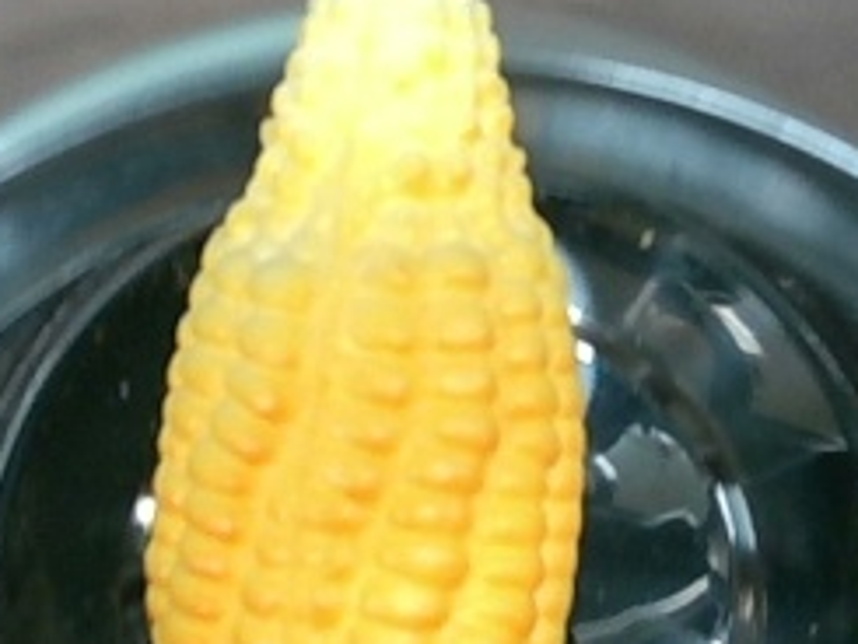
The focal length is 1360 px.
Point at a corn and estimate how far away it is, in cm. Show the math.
Position in the image: (365, 530)
Endpoints: (161, 434), (580, 454)
Size in the image = √((580 - 161)² + (454 - 434)²) = 419 px
Actual size ≈ 3.7 cm
Depth = focal length · actual size / size in the image = 1360 · 3.7 / 419 = 12.0 cm
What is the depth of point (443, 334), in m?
0.116
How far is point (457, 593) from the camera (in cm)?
11.4
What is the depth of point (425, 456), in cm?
11.4
